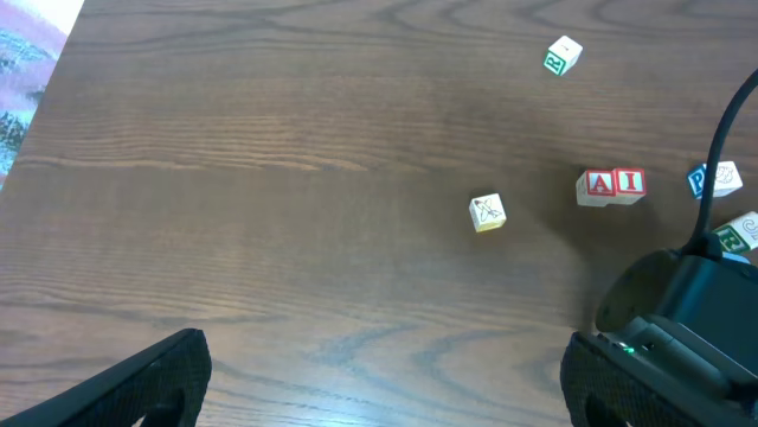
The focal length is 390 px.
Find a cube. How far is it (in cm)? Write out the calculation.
Location: (564, 52)
Edges: (549, 47), (574, 63)
Apparent size = sqrt((574 - 549)^2 + (63 - 47)^2) = 30 px
Actual size ≈ 3.7 cm
Distance = focal length * actual size / apparent size = 390 * 3.7 / 30 = 48.1 cm
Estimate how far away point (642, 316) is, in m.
0.181
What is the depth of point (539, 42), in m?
0.517
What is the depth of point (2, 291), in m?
0.477
